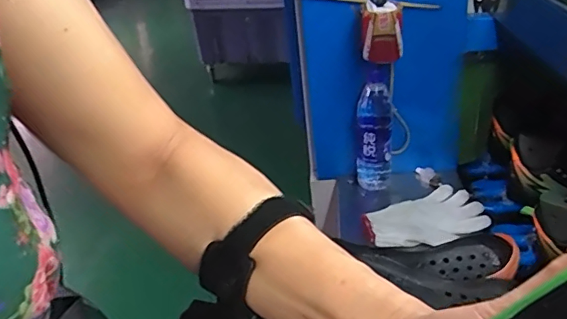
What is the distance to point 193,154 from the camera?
13.63 inches

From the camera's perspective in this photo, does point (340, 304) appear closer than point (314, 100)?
Yes

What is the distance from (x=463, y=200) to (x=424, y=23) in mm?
335

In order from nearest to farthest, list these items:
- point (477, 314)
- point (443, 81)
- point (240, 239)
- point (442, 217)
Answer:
point (477, 314), point (240, 239), point (442, 217), point (443, 81)

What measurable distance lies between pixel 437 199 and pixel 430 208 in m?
0.030

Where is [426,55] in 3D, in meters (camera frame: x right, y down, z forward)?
(0.274, -0.198, 0.899)

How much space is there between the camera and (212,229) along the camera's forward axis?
318 millimetres

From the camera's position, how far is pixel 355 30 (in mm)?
814

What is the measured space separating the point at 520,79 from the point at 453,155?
19.3 centimetres

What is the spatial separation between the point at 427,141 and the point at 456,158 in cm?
6.6

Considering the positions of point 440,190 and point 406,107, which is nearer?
point 440,190

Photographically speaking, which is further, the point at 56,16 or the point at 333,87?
the point at 333,87

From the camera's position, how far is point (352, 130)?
0.899m

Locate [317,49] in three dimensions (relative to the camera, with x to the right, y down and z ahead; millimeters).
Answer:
(66, -201, 893)

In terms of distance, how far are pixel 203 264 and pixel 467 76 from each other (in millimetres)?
686

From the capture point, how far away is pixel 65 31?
0.873ft

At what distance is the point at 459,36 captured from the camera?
0.838 metres

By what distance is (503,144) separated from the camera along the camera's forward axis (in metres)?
0.950

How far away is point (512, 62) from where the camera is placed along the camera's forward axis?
795mm

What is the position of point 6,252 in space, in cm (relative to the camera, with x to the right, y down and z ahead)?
(-9.7, 3.3, 20.4)

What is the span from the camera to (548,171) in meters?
0.793

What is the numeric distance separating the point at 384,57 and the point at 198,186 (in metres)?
0.506

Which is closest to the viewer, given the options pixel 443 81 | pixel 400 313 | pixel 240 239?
pixel 400 313
